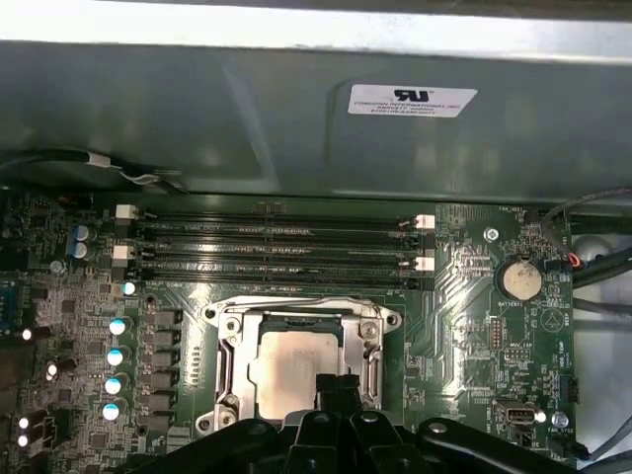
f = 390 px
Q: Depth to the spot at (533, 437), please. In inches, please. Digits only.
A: 7.8
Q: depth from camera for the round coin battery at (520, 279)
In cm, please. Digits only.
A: 20.0
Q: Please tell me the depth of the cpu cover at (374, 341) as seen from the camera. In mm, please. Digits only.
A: 197
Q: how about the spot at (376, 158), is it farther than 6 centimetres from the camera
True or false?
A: true
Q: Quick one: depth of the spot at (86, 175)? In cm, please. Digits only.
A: 18.2
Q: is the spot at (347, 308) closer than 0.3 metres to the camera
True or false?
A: true
